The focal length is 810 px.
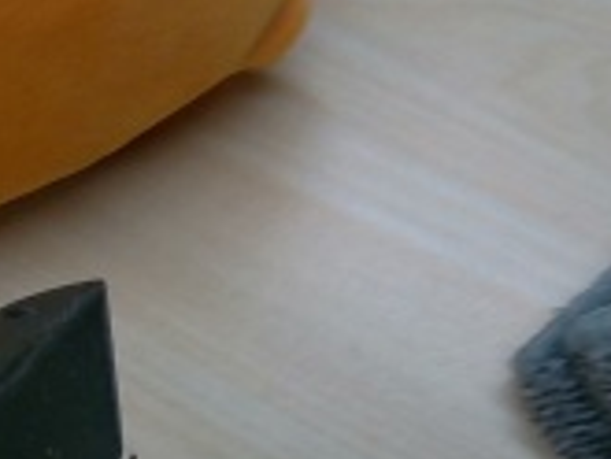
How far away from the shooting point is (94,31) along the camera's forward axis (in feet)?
0.493

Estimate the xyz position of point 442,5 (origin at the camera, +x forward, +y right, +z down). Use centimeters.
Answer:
(21.0, 3.6, -5.8)

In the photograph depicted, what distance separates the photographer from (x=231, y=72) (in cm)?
18.1

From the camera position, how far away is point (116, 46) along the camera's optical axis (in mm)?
155

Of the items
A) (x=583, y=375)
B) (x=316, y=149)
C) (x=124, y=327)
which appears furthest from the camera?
(x=316, y=149)

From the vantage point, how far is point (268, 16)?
0.176 metres

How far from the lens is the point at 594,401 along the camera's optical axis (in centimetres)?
13.4

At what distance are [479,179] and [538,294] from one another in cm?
3.1

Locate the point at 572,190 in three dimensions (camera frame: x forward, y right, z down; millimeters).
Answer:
(173, 59, -9)

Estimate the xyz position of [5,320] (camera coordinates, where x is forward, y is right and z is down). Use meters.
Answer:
(0.077, -0.027, 0.008)

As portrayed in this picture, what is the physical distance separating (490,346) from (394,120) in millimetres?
61

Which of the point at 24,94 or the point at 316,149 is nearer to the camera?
the point at 24,94

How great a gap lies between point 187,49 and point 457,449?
0.307ft

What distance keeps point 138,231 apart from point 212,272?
0.020 metres

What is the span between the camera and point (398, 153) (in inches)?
7.17

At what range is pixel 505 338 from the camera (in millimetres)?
154

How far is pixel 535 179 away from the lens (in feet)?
0.575

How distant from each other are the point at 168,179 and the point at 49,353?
11.3 centimetres

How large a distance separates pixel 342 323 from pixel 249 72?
73 millimetres

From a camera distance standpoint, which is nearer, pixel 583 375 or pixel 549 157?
pixel 583 375

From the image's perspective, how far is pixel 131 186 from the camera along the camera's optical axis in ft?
0.597

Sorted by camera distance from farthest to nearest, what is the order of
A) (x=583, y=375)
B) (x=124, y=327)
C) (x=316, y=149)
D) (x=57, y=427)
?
(x=316, y=149) > (x=124, y=327) > (x=583, y=375) > (x=57, y=427)

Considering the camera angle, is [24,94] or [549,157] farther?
[549,157]
